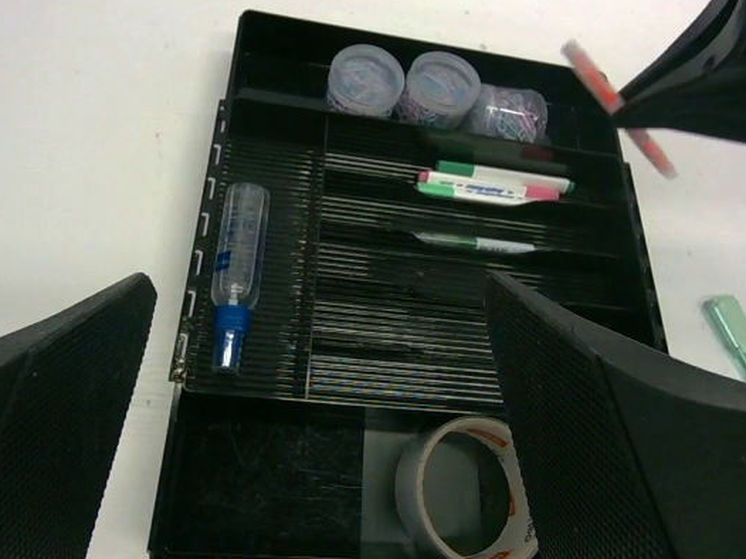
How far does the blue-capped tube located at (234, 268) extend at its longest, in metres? Roughly 0.131 m
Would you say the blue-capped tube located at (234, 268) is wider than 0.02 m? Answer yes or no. Yes
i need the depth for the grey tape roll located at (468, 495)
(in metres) Roughly 0.362 m
